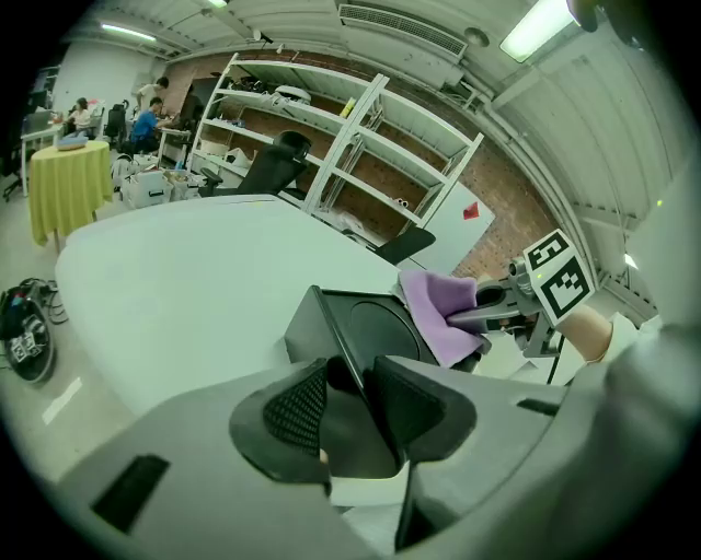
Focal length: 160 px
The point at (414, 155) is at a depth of 114.0 cm.
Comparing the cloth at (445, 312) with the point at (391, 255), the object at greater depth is the point at (391, 255).
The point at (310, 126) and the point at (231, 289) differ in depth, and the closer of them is the point at (231, 289).
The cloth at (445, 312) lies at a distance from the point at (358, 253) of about 36.2 cm.
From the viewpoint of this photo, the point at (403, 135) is 156.0 cm away.
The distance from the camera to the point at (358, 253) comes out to 53.6 cm.
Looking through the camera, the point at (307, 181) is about 191.4 cm away.
